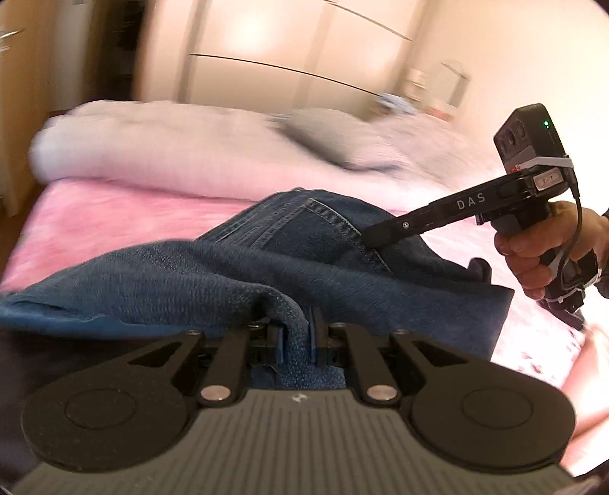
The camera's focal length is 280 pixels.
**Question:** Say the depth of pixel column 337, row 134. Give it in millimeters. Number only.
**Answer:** 887

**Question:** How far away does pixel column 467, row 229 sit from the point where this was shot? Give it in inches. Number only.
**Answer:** 42

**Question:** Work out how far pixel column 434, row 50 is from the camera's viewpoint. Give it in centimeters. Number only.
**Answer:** 176

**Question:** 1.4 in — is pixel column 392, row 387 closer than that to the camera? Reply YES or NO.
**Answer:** NO

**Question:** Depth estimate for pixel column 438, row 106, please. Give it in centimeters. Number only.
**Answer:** 180

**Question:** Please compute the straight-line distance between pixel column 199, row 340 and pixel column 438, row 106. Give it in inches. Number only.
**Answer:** 91

